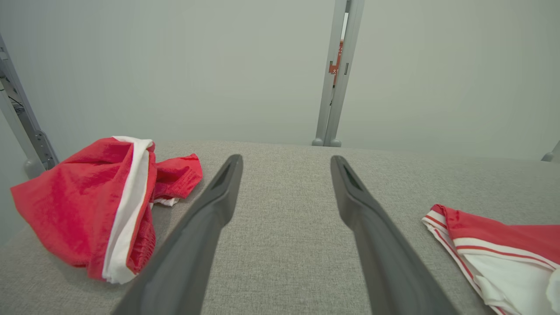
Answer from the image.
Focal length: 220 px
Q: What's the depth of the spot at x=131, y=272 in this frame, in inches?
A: 6.7 in, roughly.
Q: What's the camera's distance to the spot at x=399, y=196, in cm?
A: Looks like 30.0 cm.
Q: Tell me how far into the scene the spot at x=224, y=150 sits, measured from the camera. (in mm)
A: Estimated at 400 mm.
